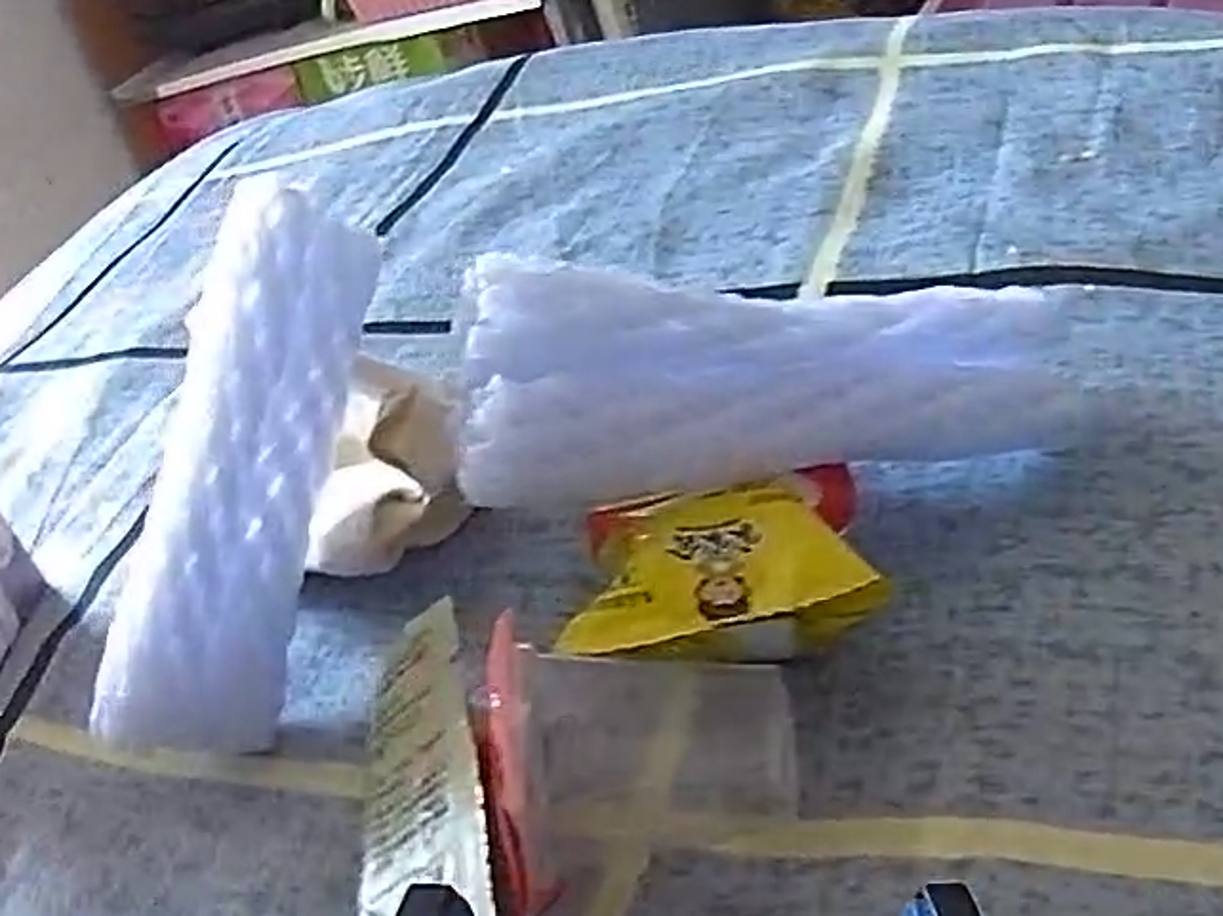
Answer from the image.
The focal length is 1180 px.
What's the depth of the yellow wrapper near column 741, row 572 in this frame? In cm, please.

18.2

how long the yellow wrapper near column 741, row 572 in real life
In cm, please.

4.2

